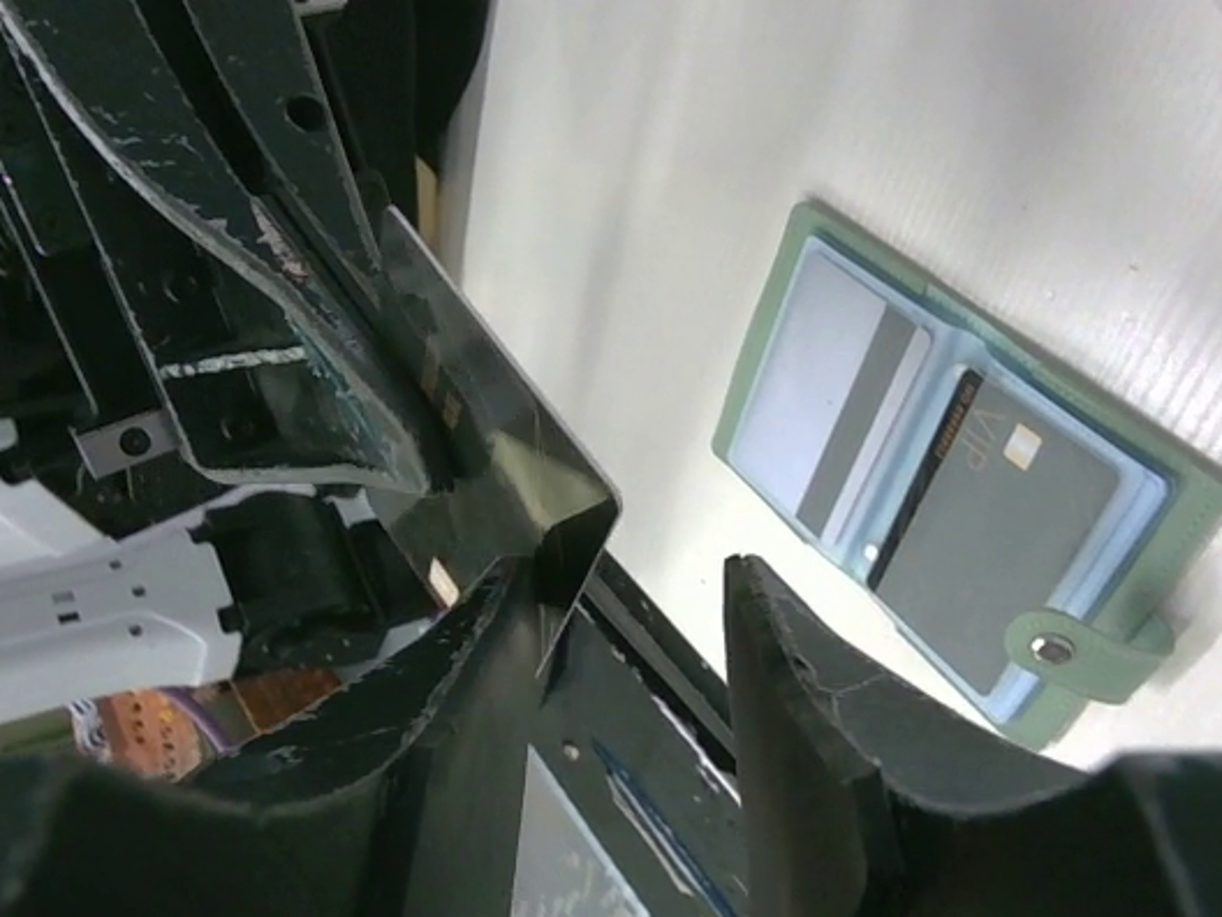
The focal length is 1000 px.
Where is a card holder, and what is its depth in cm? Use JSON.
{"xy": [1000, 501], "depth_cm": 28.4}
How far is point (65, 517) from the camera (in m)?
0.32
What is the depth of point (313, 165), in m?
0.18
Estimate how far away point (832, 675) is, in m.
0.10
